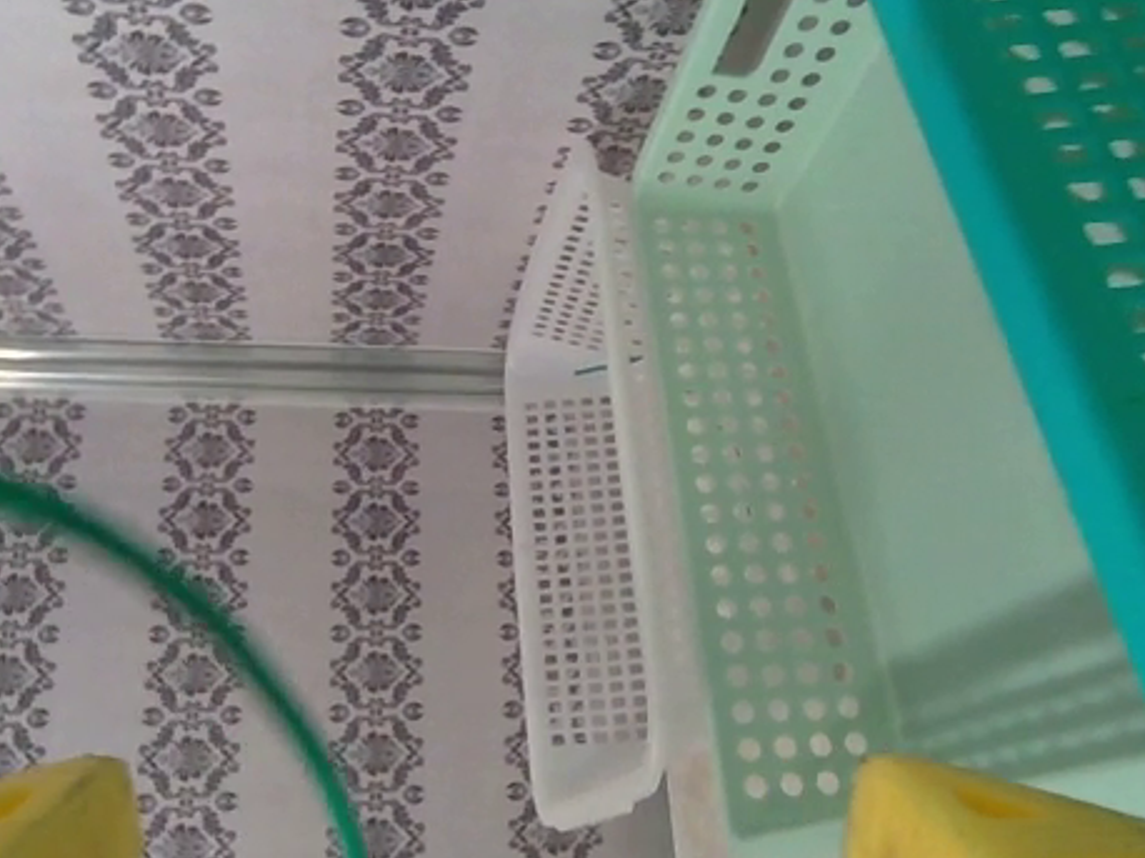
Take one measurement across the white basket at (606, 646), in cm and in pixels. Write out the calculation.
Real size ≈ 34.8 cm
Edge pixels: (570, 162), (621, 812)
Size in the image = √((621 − 570)² + (812 − 162)²) = 652 px
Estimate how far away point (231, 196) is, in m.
0.62
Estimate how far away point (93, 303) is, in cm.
73.3
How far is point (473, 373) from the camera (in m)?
0.83
